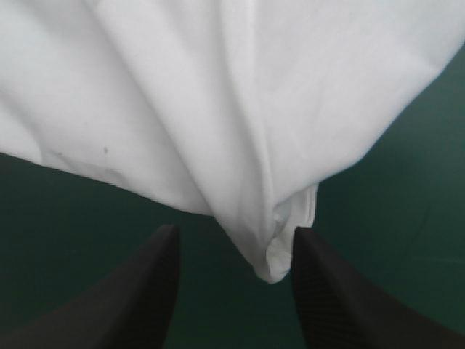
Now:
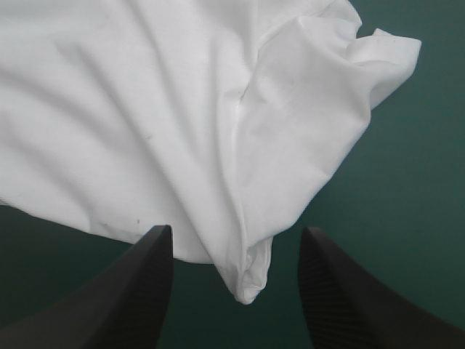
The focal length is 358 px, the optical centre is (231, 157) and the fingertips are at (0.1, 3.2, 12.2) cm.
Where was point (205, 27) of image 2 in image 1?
out of view
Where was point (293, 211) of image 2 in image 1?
[359, 142]
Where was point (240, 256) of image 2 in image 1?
[262, 218]
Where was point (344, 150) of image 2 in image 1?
out of view
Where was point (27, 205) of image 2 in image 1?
out of view
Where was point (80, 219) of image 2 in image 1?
[24, 145]
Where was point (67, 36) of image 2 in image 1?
out of view
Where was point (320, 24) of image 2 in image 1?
out of view
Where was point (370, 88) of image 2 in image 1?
out of view
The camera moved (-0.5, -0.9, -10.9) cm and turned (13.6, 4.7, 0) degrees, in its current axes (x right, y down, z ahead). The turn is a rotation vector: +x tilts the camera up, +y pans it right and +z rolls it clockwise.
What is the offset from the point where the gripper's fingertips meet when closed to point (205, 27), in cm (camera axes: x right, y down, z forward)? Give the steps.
In image 1: out of view, so can't triangulate
Estimated depth ≈ 25.8 cm
Right of the camera = (x - centre x) * depth / focal length = (205 - 231) * 25.8 / 358 = -1.9 cm
Down from the camera = (y - centre y) * depth / focal length = (27 - 157) * 25.8 / 358 = -9.4 cm
From the fingertips = (right, down, depth) - fingertips = (-1.9, -9.4, 25.8) - (0.1, 3.2, 12.2) = (-2.0, -12.6, 13.6) cm
If I closed now, would that point be between the fingertips? no
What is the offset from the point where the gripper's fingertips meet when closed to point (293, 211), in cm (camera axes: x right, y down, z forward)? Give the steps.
In image 1: (359, 142)
Lens distortion: small
Corrected for the turn = (359, 142) rotated by (-13.6, -4.7, 0) degrees = (329, 227)
Parallax in x = 329 - 293 = 36 px
Pixels from centre = 329 - 231 = 98 px
Depth = (focal length * move right - pixels from centre * move ahead) / parallax = (358 * (-0.5) - 98 * (-10.9)) / 36 = (-179 - (-1068.2)) / 36 = 889.2 / 36 = 24.7 cm
Right of the camera = (x - centre x) * depth / focal length = (293 - 231) * 24.7 / 358 = 4.3 cm
Down from the camera = (y - centre y) * depth / focal length = (211 - 157) * 24.7 / 358 = 3.7 cm
From the fingertips = (right, down, depth) - fingertips = (4.3, 3.7, 24.7) - (0.1, 3.2, 12.2) = (4.2, 0.5, 12.5) cm
If I closed now, would that point be between the fingertips? no
